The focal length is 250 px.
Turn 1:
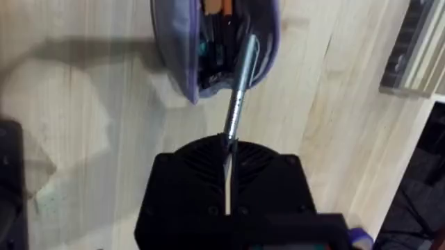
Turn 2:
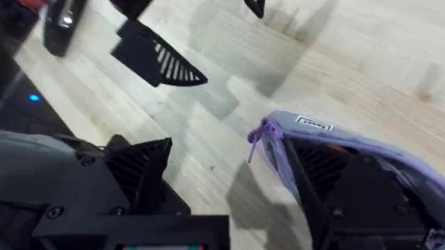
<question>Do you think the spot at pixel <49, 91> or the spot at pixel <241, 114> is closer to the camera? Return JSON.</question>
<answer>{"result": "spot at pixel <241, 114>"}</answer>
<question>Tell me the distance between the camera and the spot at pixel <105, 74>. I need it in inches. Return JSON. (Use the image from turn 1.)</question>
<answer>{"result_in": 11.4}</answer>
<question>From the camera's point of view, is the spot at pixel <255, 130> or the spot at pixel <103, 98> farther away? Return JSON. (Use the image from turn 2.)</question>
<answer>{"result": "spot at pixel <103, 98>"}</answer>
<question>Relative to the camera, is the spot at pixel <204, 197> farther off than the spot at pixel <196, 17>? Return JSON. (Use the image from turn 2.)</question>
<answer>{"result": false}</answer>
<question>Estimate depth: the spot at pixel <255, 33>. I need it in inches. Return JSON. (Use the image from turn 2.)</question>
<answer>{"result_in": 15.7}</answer>
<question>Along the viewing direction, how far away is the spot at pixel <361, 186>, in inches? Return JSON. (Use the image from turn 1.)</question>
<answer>{"result_in": 21.1}</answer>
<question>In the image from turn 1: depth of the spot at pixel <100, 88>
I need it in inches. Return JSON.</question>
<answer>{"result_in": 11.5}</answer>
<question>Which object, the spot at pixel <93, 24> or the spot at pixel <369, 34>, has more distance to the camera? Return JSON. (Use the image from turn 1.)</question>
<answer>{"result": "spot at pixel <369, 34>"}</answer>
